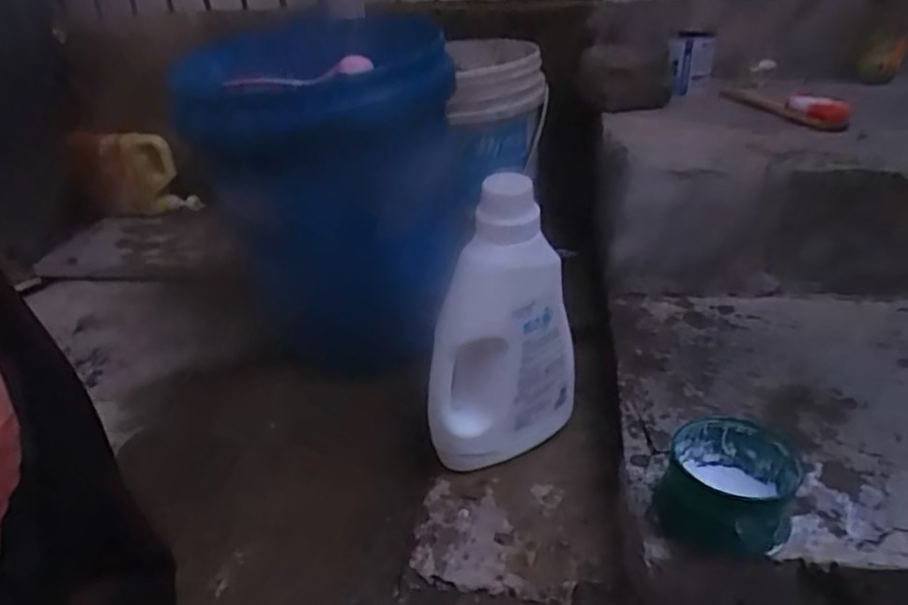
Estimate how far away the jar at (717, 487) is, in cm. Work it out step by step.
Endpoints: (655, 487), (799, 487)
Actual span ≈ 11.9 cm
Apparent span = 799 − 655 = 144 px
Focal length ≈ 690 px
Depth = focal length × actual span ÷ apparent span = 690 × 11.9 ÷ 144 = 57.0 cm
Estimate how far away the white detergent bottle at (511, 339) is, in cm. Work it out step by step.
Endpoints: (501, 172), (501, 462)
Actual span ≈ 28.9 cm
Apparent span = 462 − 172 = 290 px
Depth = focal length × actual span ÷ apparent span = 690 × 28.9 ÷ 290 = 68.8 cm
